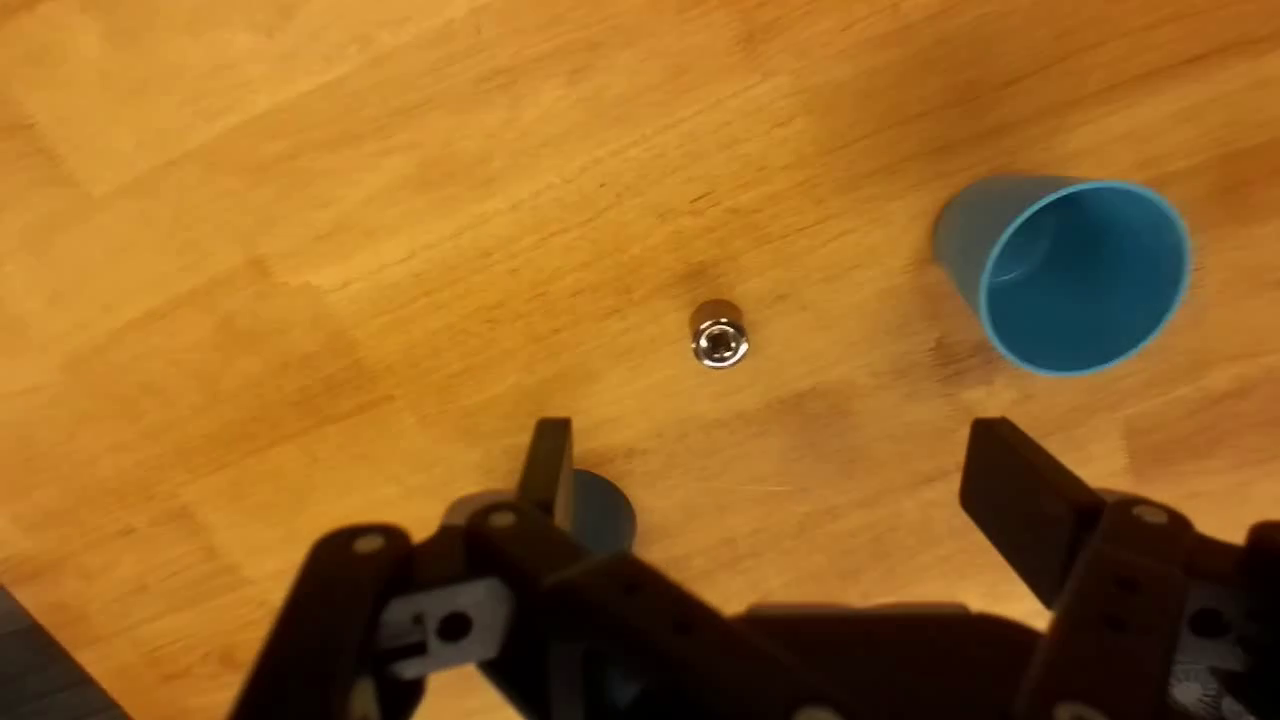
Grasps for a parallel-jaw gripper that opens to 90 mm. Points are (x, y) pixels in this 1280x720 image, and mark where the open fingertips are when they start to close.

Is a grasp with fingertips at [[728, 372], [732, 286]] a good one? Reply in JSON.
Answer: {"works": true}

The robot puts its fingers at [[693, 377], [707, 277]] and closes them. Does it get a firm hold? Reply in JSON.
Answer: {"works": true}

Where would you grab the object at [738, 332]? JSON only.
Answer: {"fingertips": [[671, 336], [765, 323]]}

